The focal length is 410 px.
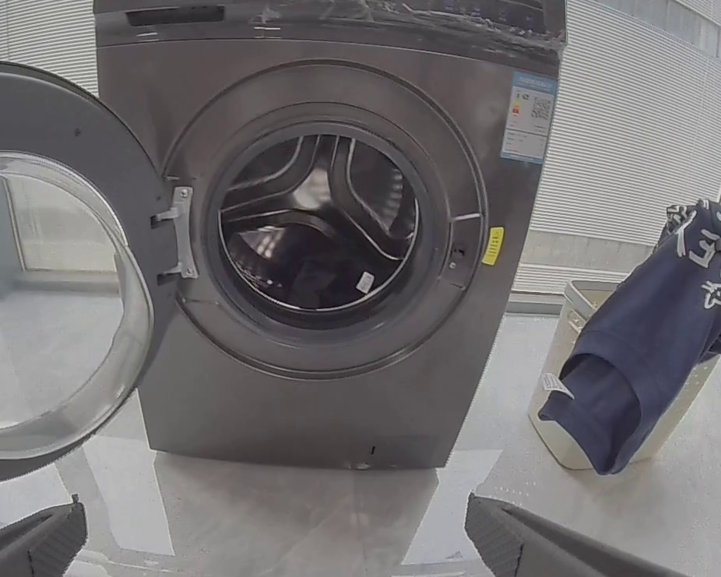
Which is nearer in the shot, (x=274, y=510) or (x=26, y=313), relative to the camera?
(x=26, y=313)

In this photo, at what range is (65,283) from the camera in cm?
33.1

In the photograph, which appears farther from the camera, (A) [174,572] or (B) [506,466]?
(B) [506,466]

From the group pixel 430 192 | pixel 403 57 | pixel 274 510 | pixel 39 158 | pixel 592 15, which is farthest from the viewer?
pixel 592 15

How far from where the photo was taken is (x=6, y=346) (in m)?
0.295

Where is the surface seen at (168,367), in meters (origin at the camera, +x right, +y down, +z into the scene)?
(-0.304, 0.127, 0.593)

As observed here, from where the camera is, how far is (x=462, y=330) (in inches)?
24.73

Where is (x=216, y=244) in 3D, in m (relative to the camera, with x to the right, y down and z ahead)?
(-0.193, -0.062, 0.523)

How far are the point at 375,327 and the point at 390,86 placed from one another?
0.331 m

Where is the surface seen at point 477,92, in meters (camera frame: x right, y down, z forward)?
(0.150, -0.237, 0.474)

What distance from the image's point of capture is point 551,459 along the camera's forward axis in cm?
85.7

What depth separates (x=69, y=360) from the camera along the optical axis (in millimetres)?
355

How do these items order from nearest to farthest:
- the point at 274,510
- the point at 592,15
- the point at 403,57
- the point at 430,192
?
the point at 403,57 → the point at 430,192 → the point at 274,510 → the point at 592,15

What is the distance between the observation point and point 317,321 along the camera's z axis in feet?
2.150

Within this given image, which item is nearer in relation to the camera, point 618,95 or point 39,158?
point 39,158

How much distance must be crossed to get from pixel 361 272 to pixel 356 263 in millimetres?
18

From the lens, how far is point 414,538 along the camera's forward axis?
0.642 meters

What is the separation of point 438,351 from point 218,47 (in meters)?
0.524

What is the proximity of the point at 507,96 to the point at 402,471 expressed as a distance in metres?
0.674

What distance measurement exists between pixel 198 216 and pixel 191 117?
5.16 inches

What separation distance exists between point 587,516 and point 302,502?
1.885 feet

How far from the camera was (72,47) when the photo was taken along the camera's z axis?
0.933 meters

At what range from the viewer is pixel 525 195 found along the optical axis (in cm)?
54.6
